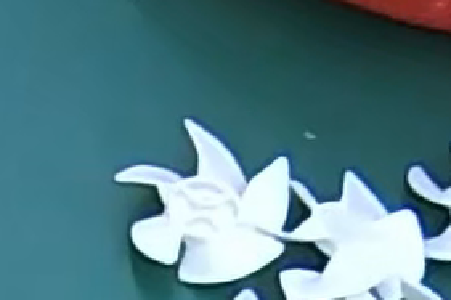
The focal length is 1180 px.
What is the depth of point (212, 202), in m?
0.28
